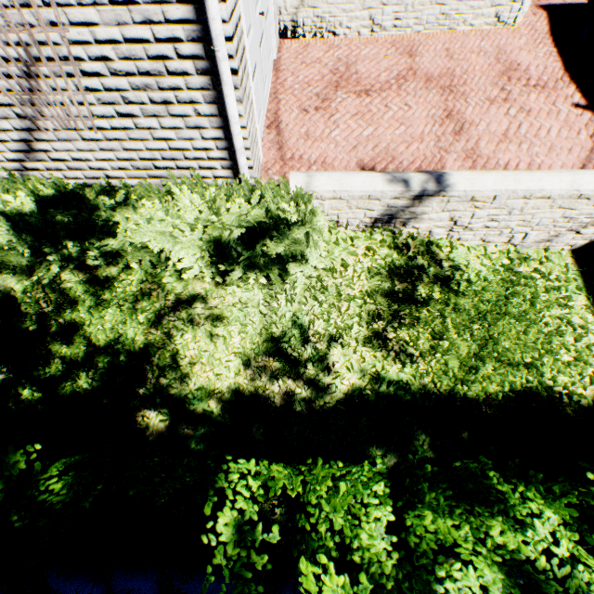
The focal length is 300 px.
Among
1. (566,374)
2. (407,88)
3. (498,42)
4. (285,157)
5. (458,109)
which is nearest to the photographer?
(566,374)

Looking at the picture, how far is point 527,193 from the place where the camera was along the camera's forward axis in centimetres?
351

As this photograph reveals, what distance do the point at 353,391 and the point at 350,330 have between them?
0.71 m

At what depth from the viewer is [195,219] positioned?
299 centimetres

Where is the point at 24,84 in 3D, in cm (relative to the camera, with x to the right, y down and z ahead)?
(-250, -194, 272)

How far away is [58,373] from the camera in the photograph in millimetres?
3480

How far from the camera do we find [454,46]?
6.02 meters

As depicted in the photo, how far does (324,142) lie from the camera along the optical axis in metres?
4.93

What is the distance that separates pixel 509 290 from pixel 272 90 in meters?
5.35

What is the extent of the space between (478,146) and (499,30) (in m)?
3.59

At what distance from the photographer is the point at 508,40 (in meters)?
5.96

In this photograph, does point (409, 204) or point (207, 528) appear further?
point (409, 204)

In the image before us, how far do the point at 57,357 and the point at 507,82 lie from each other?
8.33 metres

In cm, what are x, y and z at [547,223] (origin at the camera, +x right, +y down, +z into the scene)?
(331, -98, 393)

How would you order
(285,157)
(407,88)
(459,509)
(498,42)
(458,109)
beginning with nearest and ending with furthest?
1. (459,509)
2. (285,157)
3. (458,109)
4. (407,88)
5. (498,42)

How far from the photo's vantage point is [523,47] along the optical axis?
5859mm

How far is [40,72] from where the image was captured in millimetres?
2613

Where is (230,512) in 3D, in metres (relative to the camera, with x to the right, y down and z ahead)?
(-0.40, 1.30, 1.79)

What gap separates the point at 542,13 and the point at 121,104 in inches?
344

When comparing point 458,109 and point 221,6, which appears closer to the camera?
point 221,6

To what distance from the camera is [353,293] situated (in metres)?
3.76

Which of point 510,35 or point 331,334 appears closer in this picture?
point 331,334

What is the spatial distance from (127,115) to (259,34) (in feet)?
8.06
